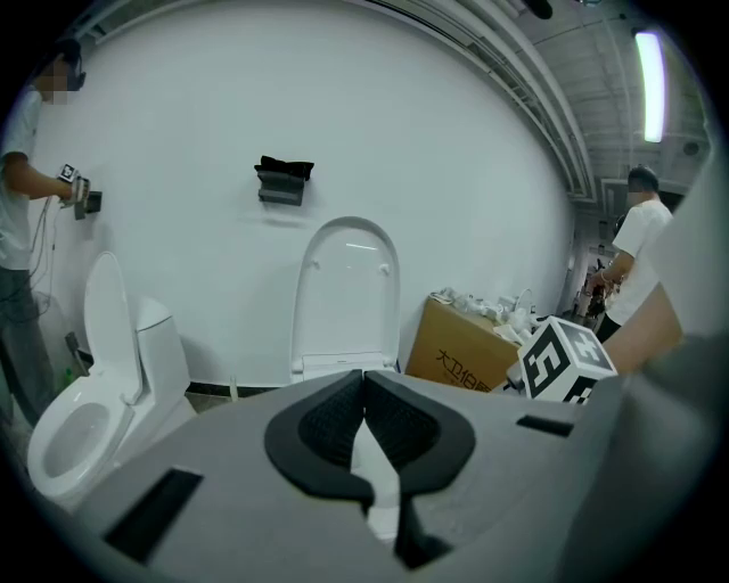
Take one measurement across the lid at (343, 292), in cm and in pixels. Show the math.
Real size ≈ 37.4 cm
Edge pixels: (296, 292), (399, 292)
Apparent size = 399 − 296 = 103 px
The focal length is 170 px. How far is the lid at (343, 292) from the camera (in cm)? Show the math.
Distance from the camera = focal length × real size / apparent size = 170 × 37.4 / 103 = 61.7 cm
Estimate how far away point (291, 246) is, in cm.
68.0
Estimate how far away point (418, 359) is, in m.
1.03
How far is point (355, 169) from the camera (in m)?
0.67
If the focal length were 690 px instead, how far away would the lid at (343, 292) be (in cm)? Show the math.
Distance from the camera = focal length × real size / apparent size = 690 × 37.4 / 103 = 250.5 cm
